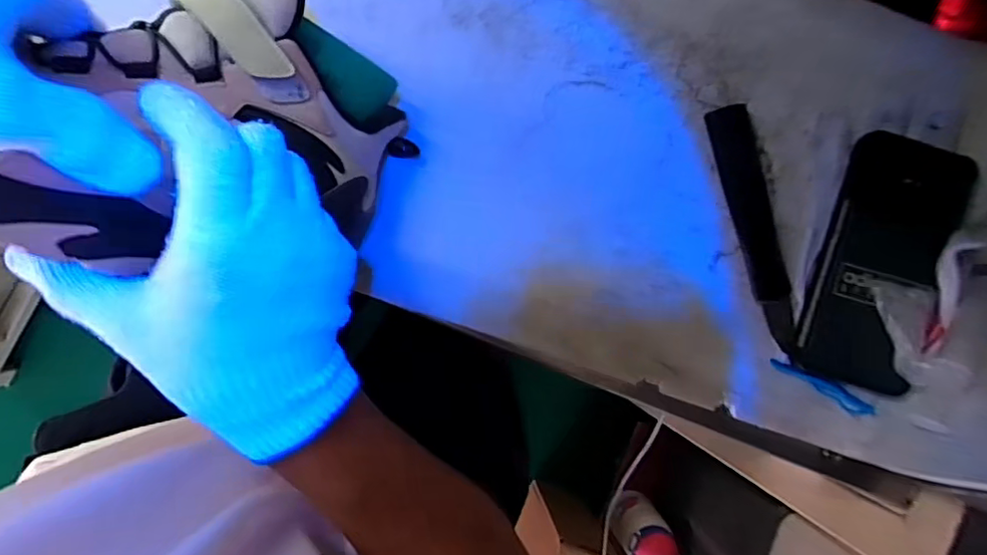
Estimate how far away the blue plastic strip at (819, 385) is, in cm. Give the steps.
Edge pixels: (776, 358), (871, 415)
True size ≈ 7.5 cm
Size in pixels = √((871 - 776)² + (415 - 358)²) = 111 px
Focal length ≈ 610 px
Depth = focal length × true size / size in pixels = 610 × 7.5 / 111 = 41.2 cm
